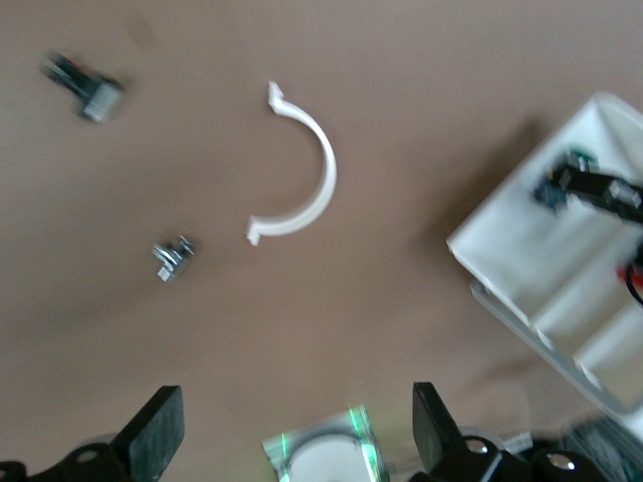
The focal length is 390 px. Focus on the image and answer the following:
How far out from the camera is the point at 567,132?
0.468 metres

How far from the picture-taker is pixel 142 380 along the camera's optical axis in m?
0.574

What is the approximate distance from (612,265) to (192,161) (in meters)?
0.519

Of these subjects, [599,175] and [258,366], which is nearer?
[599,175]

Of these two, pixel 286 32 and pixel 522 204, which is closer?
pixel 286 32

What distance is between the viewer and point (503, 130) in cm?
53.5

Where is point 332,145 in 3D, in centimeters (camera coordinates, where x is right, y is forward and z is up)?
(0.9, 49.5, 12.7)

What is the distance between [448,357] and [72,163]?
0.632 m

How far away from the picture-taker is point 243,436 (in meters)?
0.655

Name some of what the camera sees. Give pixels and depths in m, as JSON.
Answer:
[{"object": "open drawer", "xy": [522, 272], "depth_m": 0.543}]

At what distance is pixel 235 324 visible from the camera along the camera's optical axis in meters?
0.569

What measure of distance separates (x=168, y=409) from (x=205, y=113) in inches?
15.20

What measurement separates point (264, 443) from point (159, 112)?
1.815 feet

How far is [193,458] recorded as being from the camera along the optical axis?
0.653 metres

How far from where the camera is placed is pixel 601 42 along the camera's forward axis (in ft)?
1.678

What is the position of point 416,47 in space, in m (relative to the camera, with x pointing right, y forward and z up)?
(0.111, 0.468, 0.239)

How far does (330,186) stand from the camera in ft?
1.674

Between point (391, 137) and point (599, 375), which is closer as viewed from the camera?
point (599, 375)
